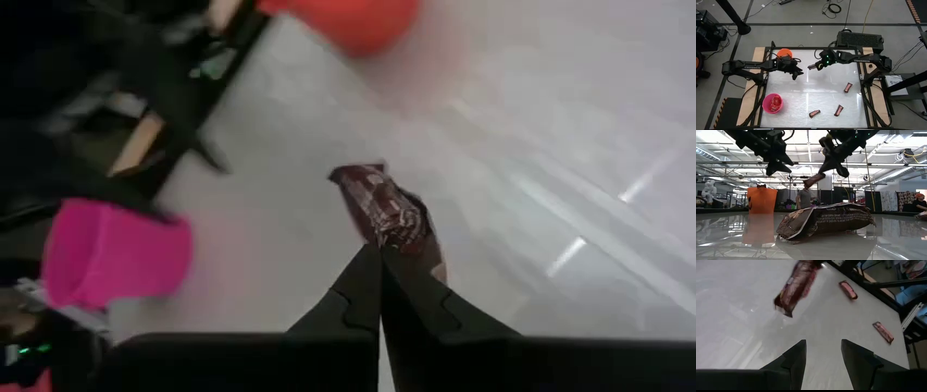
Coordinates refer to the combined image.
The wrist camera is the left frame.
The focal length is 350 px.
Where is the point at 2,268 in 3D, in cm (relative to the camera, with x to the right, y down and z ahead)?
(-49.3, 10.1, 49.7)

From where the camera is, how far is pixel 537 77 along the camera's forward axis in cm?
26.4

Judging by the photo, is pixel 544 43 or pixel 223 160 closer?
pixel 544 43

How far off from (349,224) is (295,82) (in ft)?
0.660

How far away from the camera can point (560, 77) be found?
0.255m

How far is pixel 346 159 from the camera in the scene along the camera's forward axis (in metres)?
0.353

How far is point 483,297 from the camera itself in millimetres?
251

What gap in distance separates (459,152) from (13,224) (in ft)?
1.850

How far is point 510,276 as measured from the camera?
24.4 cm

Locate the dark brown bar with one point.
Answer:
(404,245)

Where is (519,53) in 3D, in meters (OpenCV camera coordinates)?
(0.135, -0.114, 0.277)

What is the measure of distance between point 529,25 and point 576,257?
182 millimetres

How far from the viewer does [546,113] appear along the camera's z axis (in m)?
0.255

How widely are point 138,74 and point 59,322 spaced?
0.686 m

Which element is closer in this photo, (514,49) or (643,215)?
(643,215)

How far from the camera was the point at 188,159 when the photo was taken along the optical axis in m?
0.526

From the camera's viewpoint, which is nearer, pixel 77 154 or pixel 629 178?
pixel 77 154

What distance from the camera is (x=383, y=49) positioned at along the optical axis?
358 mm
